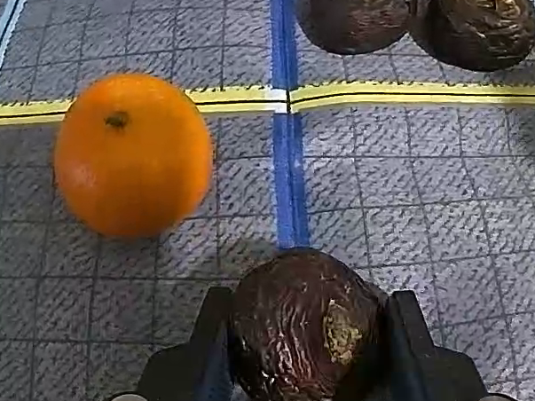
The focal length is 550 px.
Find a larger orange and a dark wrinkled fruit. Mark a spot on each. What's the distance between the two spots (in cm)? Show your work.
Larger orange: pixel (130, 145), depth ≈ 11.8 cm
Dark wrinkled fruit: pixel (308, 325), depth ≈ 10.2 cm
Gap in the image plane ≈ 5.3 cm
Depth gap = 11.8 - 10.2 = 1.6 cm
Distance = √(gap in the image plane² + depth gap²) = √(5.3² + 1.6²) = 5.5 cm
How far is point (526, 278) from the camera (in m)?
0.14
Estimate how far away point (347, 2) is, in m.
0.16
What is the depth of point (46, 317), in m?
0.12
